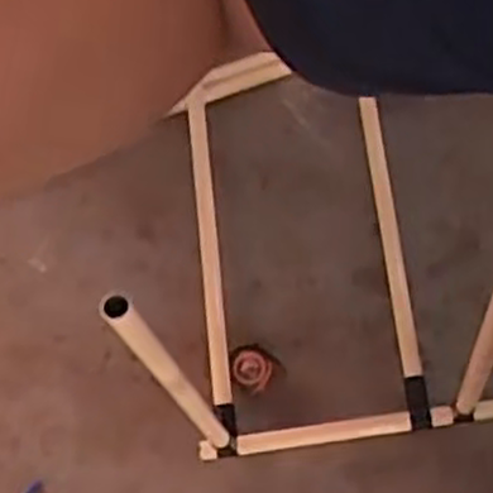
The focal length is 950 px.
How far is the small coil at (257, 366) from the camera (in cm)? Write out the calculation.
Endpoints: (254, 344), (254, 394)
Physical size ≈ 7.9 cm
Size in pixels = 394 - 344 = 50 px
Distance from the camera = focal length × physical size / size in pixels = 950 × 7.9 / 50 = 150.1 cm
